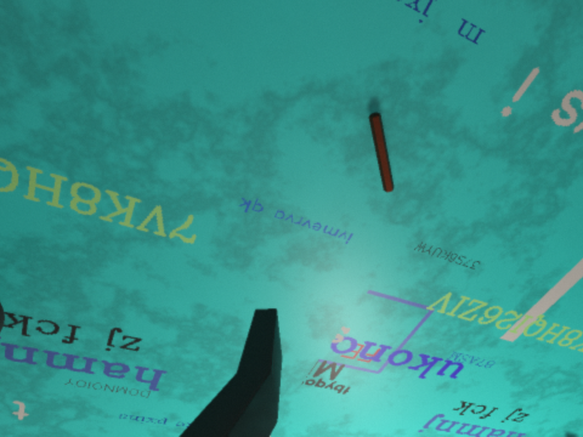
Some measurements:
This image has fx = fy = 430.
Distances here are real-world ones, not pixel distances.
1. how far is it the spot at pixel [464, 419] to the spot at pixel [81, 346]
32.8 cm
2. Looking at this photo, what's the depth of the spot at pixel [85, 154]?
21.5 cm
3. Tell me the distance between the camera and the spot at pixel [334, 322].
29.4 cm
